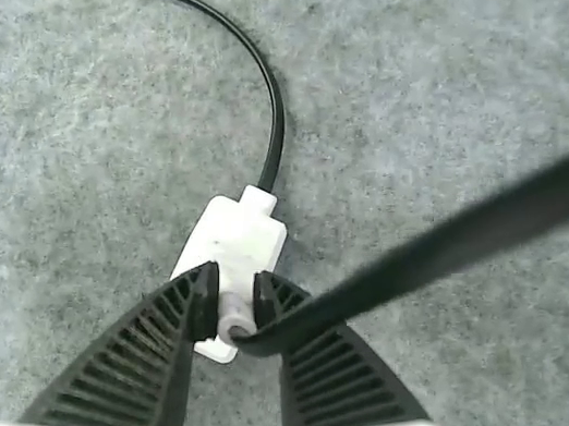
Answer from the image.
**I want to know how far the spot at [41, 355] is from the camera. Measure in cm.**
19 cm

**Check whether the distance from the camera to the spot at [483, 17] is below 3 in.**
No

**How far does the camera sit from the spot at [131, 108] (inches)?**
8 in

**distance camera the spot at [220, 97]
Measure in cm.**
18 cm

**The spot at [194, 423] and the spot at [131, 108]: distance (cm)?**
12 cm

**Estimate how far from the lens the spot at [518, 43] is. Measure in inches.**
7 in

